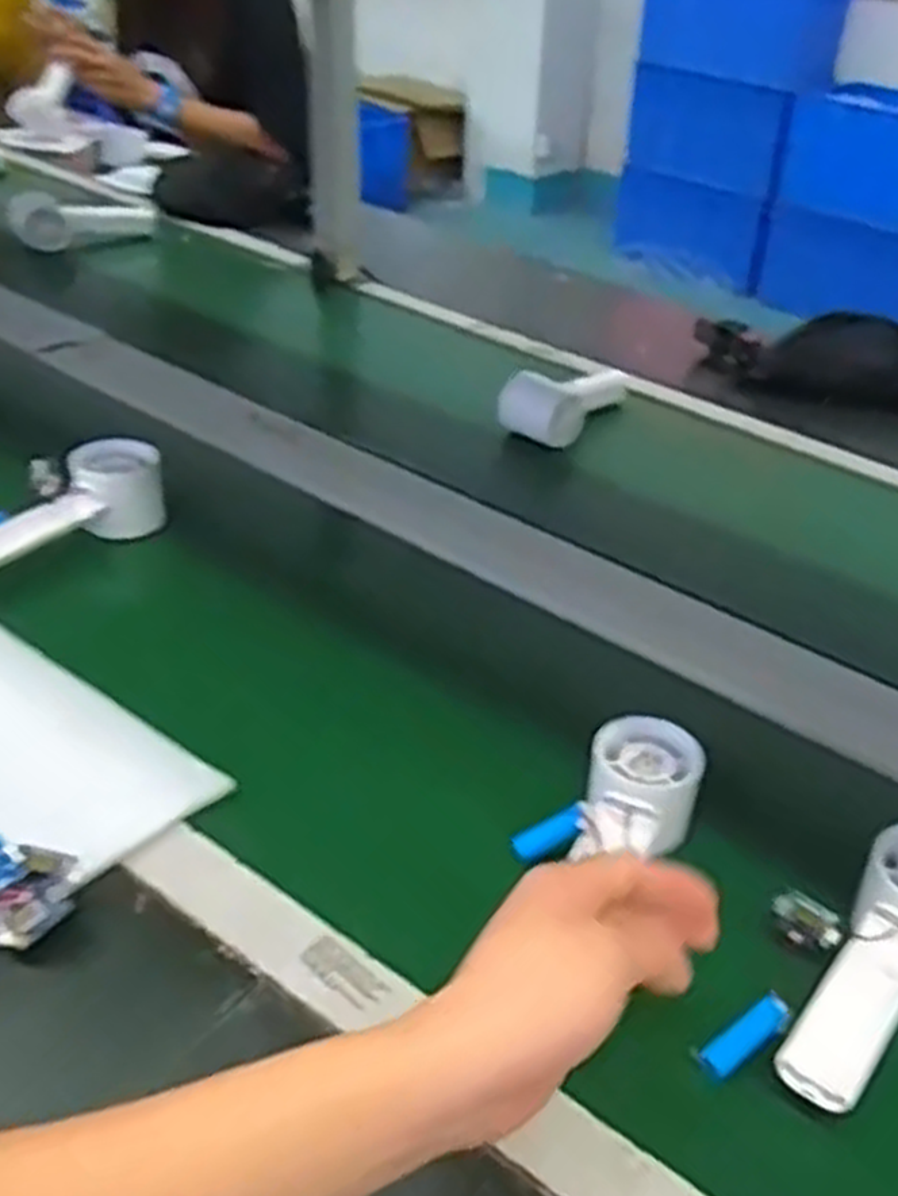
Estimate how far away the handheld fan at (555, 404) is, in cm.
103.0
